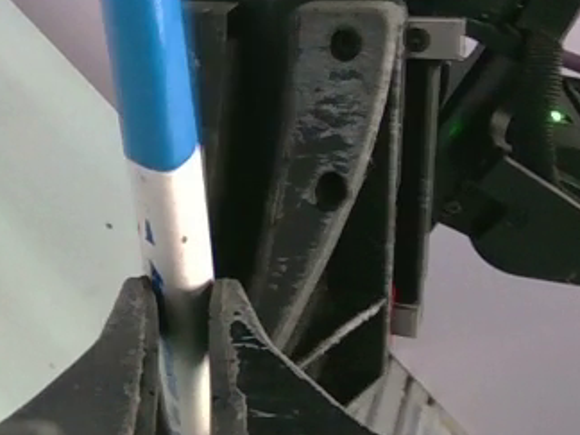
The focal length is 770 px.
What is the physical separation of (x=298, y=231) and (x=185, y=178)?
49 millimetres

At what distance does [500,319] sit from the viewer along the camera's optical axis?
2.439ft

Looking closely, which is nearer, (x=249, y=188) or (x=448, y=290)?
(x=249, y=188)

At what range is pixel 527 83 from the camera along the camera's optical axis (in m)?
0.26

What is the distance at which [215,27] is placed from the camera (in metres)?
0.18

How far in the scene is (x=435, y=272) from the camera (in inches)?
29.31

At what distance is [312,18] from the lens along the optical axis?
0.17 metres

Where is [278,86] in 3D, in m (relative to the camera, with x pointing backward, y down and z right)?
(-0.181, -0.031, -0.003)

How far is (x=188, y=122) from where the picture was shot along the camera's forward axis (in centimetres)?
12.5

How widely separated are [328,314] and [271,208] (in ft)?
0.12

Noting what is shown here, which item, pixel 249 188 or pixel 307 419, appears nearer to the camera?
pixel 307 419

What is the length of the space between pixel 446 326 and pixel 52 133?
1.346ft

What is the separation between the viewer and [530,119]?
260 mm

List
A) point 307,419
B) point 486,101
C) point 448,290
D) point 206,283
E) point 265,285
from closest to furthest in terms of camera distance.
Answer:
point 307,419 < point 206,283 < point 265,285 < point 486,101 < point 448,290

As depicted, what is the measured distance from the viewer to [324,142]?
0.17 meters

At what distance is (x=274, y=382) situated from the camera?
9.4 centimetres

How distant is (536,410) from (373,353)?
2.018 ft

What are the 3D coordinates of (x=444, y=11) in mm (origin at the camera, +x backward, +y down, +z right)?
(-242, -63, 47)

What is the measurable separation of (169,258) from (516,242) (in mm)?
168

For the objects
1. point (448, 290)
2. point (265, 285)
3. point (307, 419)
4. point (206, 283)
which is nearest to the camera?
point (307, 419)

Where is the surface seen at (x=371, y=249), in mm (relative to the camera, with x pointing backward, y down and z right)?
(-195, 8, 20)

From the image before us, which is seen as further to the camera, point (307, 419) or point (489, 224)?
point (489, 224)

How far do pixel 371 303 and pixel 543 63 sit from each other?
10.8 cm
